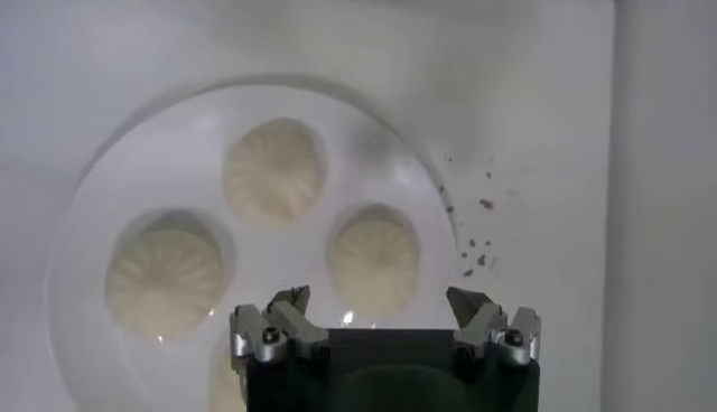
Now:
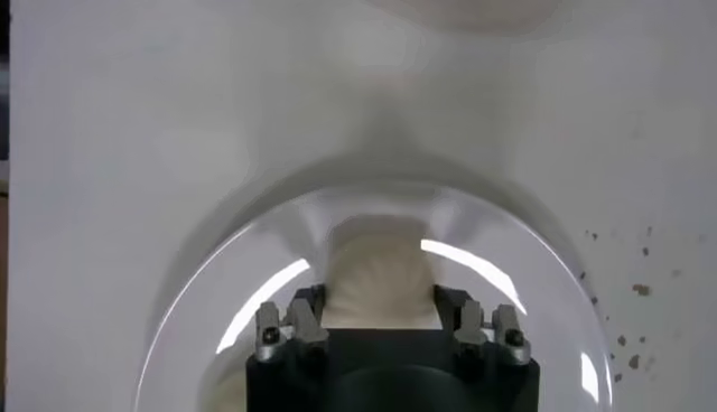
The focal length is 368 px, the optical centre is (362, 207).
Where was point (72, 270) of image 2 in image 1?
[5, 143]
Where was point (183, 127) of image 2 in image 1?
[122, 38]
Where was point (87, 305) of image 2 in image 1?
[16, 174]
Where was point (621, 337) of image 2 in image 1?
[471, 240]
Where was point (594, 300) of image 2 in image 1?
[450, 209]
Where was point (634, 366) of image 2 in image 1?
[481, 264]
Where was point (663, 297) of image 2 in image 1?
[503, 211]
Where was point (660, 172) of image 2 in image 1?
[498, 117]
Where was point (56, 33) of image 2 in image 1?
out of view
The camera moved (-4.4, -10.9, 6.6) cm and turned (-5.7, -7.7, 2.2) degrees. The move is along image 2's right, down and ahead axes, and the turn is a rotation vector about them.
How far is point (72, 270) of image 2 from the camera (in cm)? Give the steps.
Same point in image 1: (5, 143)
Lens distortion: small
Corrected for the turn = (5, 143) rotated by (5.7, 7.7, -2.2) degrees = (82, 125)
Shift in y = 125 − 270 = -145 px
Pixels from centre = 125 − 207 = -82 px
Depth = (focal length × move down − pixels from centre × move ahead) / shift = (368 × (-10.9) − (-82) × 6.6) / (-145) = (-4011.2 − (-541.2)) / (-145) = -3470 / (-145) = 23.9 cm
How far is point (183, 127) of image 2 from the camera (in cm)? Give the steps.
Same point in image 1: (122, 38)
Lens distortion: small
Corrected for the turn = (122, 38) rotated by (5.7, 7.7, -2.2) degrees = (171, 15)
Shift in y = 15 − 127 = -112 px
Pixels from centre = 15 − 207 = -192 px
Depth = (focal length × move down − pixels from centre × move ahead) / shift = (368 × (-10.9) − (-192) × 6.6) / (-112) = (-4011.2 − (-1267.2)) / (-112) = -2744 / (-112) = 24.5 cm
